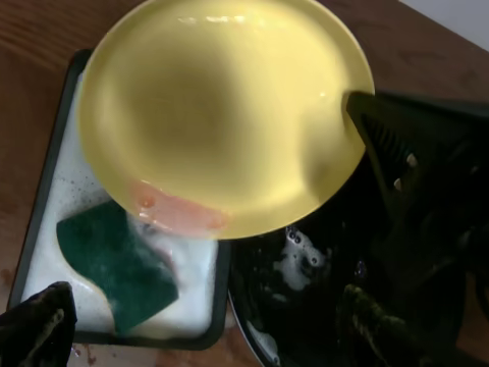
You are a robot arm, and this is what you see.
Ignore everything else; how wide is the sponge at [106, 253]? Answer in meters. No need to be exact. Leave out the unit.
0.06
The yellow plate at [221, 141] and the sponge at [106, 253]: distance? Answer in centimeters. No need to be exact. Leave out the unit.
15
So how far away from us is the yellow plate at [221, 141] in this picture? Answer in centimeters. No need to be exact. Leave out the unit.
23
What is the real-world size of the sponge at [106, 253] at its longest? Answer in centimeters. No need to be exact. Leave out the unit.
11
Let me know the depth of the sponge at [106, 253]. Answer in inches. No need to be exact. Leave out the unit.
12
